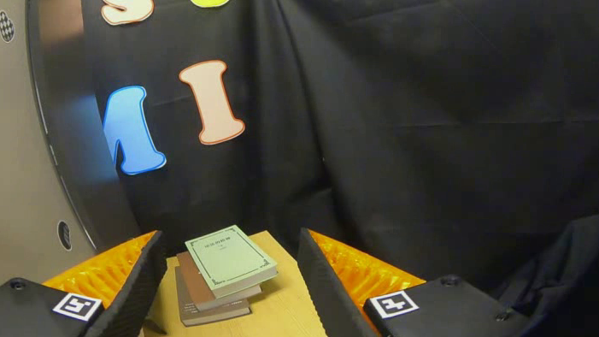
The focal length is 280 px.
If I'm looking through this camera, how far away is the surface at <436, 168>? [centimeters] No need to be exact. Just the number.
69
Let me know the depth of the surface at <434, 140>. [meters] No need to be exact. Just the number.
0.68
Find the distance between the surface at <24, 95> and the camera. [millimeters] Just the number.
191
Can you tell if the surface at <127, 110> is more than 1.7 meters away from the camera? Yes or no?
no
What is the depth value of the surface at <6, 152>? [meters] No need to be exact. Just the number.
0.15
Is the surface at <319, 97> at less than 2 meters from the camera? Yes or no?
yes
